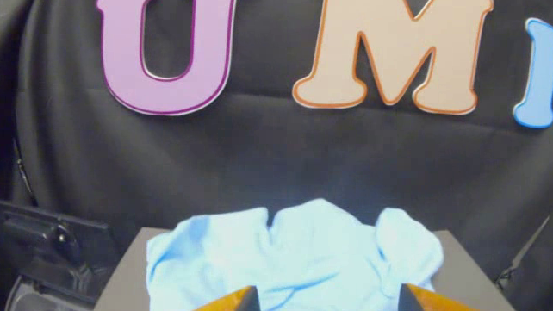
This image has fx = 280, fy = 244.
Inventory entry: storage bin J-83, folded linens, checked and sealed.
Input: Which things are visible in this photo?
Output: The photo shows a light blue cloth, a grey table, large colourful letters, a black curtain, some black equipment and the tips of the gripper.
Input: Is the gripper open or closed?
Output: The gripper is open.
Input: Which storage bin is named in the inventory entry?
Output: The inventory entry names storage bin J-83.
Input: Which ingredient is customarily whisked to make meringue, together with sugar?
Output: Egg whites.
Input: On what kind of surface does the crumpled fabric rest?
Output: The crumpled fabric rests on a grey, flat surface.
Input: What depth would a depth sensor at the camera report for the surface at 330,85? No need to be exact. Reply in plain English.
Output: Estimated at 17 inches.
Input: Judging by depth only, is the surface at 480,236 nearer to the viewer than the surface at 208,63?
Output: No
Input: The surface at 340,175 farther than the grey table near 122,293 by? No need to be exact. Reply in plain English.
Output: Something like 11 inches.
